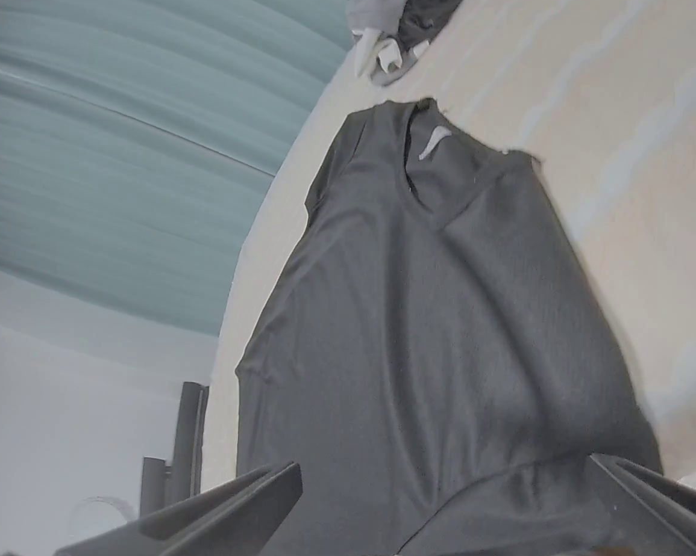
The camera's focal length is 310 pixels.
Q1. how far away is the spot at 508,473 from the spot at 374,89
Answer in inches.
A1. About 22.0 in.

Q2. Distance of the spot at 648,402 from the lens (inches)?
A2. About 2.7 in.

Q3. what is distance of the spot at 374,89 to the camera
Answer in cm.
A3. About 49.1 cm.

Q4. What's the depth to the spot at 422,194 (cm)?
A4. About 23.2 cm.

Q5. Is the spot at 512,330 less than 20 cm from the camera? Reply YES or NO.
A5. YES.

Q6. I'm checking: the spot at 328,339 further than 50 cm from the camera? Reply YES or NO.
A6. NO.

